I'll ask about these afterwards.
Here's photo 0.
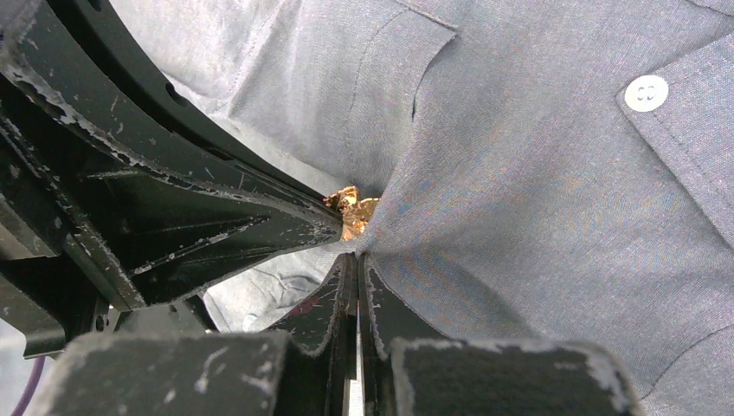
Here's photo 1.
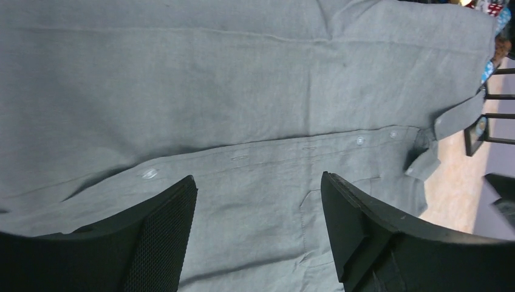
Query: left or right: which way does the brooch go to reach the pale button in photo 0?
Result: right
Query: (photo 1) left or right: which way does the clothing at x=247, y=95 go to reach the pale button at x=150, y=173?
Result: left
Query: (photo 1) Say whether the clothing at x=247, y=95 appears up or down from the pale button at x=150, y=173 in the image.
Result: up
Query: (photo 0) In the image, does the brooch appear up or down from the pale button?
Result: down
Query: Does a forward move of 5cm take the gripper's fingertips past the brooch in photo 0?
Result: yes
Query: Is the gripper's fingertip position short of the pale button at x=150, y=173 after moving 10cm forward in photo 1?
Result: no
